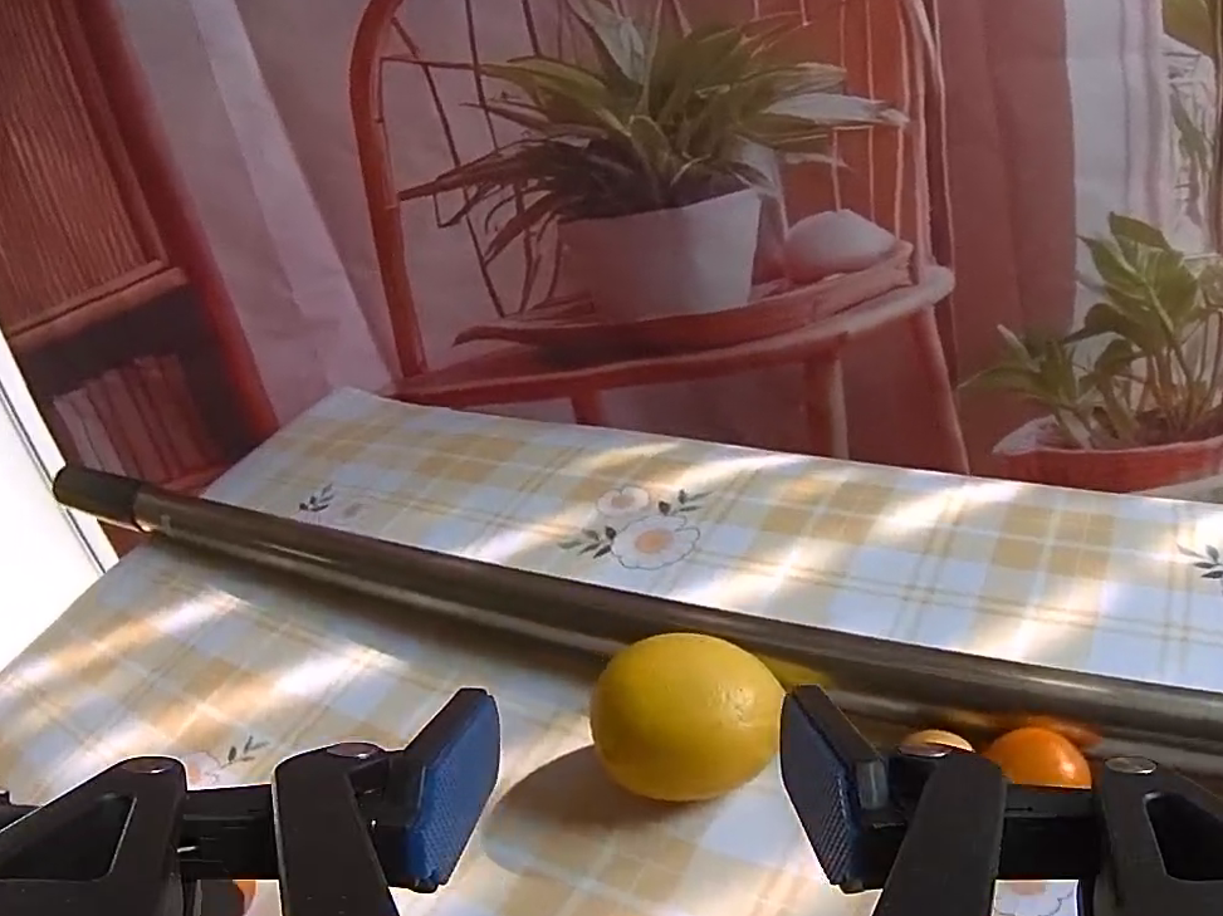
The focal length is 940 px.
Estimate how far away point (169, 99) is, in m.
0.53
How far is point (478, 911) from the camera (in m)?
0.27
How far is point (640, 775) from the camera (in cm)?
27.7
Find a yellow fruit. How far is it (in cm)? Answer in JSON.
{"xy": [683, 710], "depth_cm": 27.3}
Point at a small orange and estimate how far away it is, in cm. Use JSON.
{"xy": [1032, 757], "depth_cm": 24.2}
